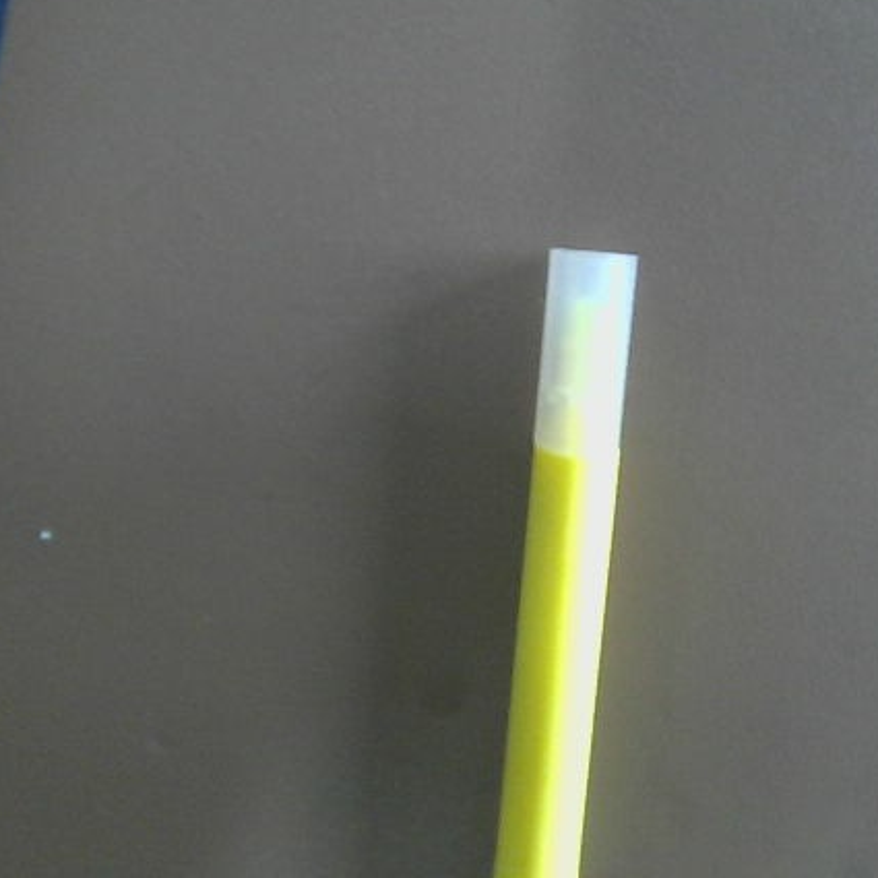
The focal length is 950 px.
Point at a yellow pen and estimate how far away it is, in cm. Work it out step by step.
Position in the image: (591, 284)
Edges: (526, 562), (606, 569)
Size in pixels = √((606 - 526)² + (569 - 562)²) = 80 px
Actual size ≈ 1.4 cm
Depth = focal length × actual size / size in pixels = 950 × 1.4 / 80 = 16.6 cm
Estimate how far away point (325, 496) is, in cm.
17.8
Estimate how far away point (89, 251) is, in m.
0.170
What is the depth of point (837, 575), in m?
0.183
